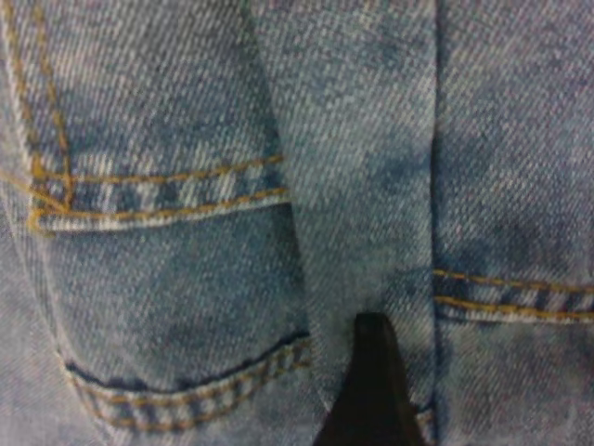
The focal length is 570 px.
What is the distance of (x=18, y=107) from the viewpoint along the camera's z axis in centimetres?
10.5

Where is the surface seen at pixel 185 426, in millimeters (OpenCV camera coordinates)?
(-25, 41, 120)

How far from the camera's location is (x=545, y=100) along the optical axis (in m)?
0.103

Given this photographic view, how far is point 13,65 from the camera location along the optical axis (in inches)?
4.04

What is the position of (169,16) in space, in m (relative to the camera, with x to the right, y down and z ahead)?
(-0.023, -0.037, 0.099)

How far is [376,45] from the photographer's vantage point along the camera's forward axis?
0.099 metres

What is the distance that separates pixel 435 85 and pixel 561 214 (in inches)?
1.36

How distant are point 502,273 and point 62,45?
91 mm

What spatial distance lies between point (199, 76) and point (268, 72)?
13mm

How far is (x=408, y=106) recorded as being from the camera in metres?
0.102

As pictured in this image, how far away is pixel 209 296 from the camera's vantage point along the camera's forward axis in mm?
114

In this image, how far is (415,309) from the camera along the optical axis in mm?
113

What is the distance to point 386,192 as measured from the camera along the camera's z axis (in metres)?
0.106

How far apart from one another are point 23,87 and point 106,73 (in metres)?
0.016

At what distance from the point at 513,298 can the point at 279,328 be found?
0.153ft

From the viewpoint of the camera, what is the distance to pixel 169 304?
11.4cm

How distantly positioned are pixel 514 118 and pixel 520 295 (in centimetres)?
3.4

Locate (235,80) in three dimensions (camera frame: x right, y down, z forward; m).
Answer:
(-0.012, -0.027, 0.103)
